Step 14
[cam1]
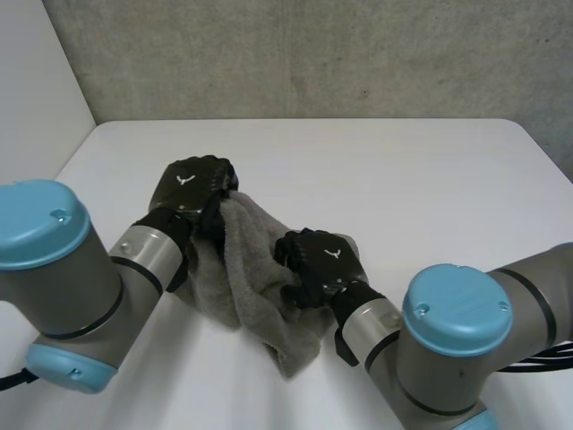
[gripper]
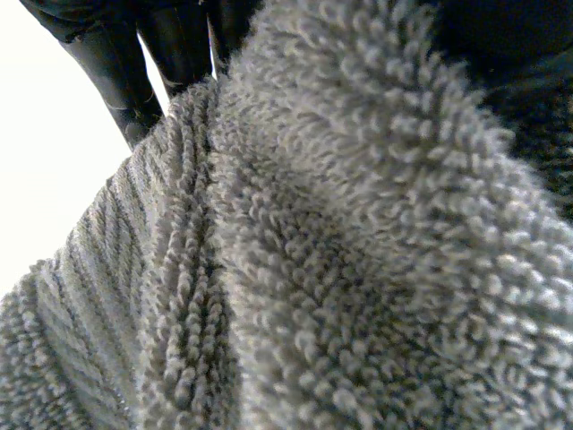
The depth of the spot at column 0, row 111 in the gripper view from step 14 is 549 mm.
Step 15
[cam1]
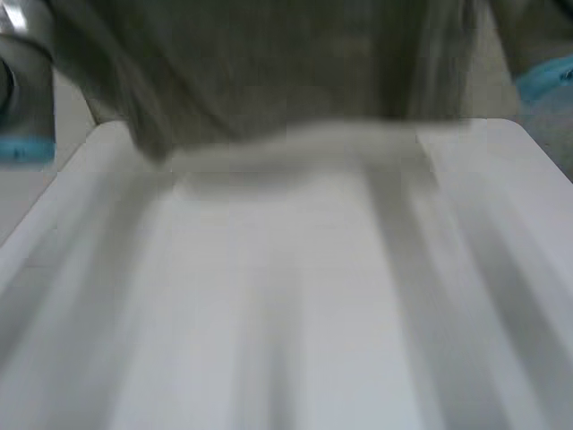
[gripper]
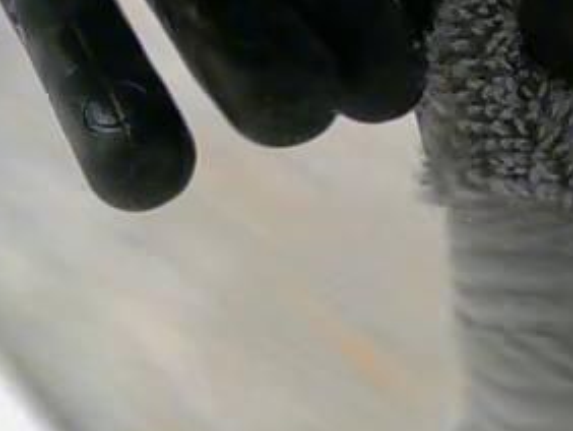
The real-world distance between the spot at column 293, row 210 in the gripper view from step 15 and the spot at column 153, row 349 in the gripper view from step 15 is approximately 151 mm.
